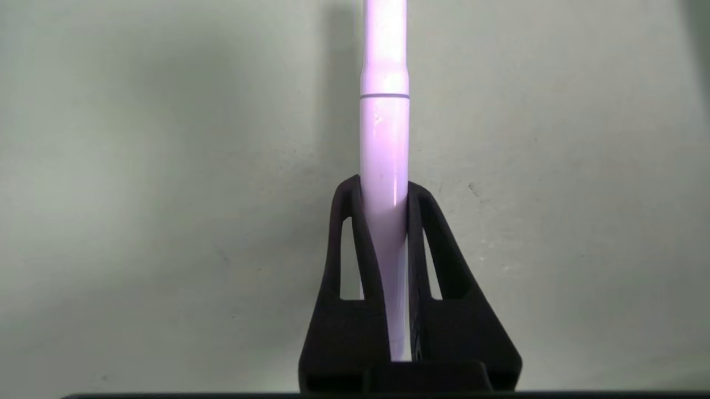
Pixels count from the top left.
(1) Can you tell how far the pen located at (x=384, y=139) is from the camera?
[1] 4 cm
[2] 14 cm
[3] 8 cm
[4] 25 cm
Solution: [2]
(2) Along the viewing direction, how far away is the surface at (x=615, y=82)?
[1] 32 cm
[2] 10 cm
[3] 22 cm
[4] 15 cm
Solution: [4]
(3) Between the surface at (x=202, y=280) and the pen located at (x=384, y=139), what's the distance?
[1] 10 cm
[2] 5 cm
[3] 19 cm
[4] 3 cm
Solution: [1]
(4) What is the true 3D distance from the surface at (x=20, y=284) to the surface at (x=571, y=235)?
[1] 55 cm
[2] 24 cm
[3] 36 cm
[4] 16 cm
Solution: [2]
